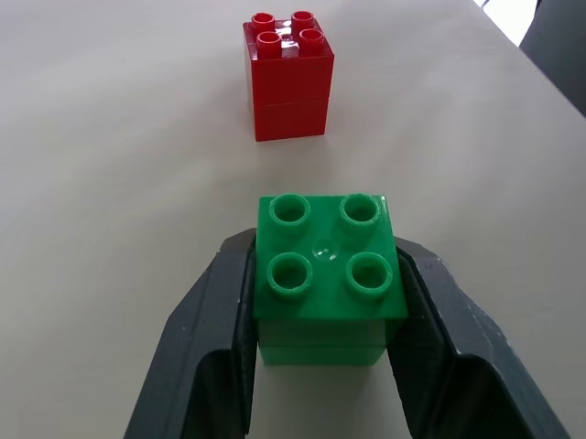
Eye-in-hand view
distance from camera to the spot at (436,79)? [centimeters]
approximately 18.9 cm
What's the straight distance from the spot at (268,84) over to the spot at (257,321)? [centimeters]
approximately 10.3 cm
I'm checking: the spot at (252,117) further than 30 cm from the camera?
no
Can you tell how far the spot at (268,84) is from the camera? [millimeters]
approximately 143 mm
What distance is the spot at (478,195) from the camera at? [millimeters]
approximately 138 mm
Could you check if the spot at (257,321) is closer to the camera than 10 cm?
yes
